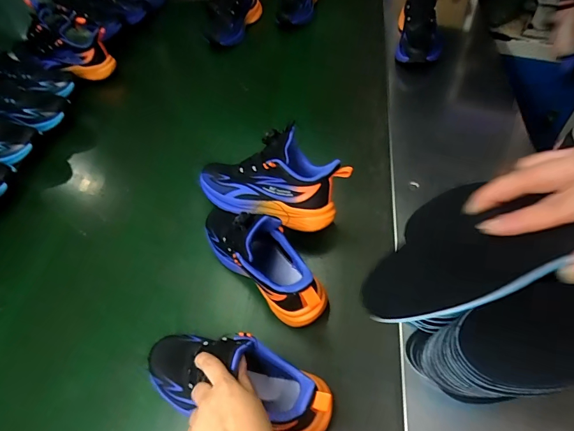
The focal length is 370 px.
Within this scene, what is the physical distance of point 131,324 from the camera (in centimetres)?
55.6

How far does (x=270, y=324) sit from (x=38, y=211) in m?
0.574

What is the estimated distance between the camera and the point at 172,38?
1.121 metres

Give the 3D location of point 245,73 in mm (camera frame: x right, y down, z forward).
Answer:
(-102, -349, 896)

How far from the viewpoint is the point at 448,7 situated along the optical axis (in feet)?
3.462

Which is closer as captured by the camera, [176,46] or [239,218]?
[239,218]

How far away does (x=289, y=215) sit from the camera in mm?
565

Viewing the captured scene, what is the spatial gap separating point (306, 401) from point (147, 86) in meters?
0.959

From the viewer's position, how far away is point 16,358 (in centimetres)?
55.9

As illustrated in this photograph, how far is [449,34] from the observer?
109.8 centimetres

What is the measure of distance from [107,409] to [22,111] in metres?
0.714

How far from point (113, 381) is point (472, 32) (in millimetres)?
1274

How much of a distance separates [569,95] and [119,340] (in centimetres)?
135.4

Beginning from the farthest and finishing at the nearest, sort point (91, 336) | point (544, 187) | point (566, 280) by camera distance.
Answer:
point (91, 336) → point (544, 187) → point (566, 280)

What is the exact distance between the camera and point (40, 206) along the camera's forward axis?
2.592 feet

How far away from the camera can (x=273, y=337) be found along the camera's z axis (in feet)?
1.808

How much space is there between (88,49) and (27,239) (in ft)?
1.804

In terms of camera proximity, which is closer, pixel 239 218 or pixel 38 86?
pixel 239 218

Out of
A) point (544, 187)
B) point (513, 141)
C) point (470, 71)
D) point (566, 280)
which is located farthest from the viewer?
point (470, 71)

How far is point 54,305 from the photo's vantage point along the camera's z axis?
59.8cm

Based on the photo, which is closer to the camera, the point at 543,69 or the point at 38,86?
the point at 38,86

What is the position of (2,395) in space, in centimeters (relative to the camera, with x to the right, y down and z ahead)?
(-41.1, 26.1, 52.9)

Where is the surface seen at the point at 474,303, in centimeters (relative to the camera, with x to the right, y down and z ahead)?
(10.9, 5.1, 21.2)
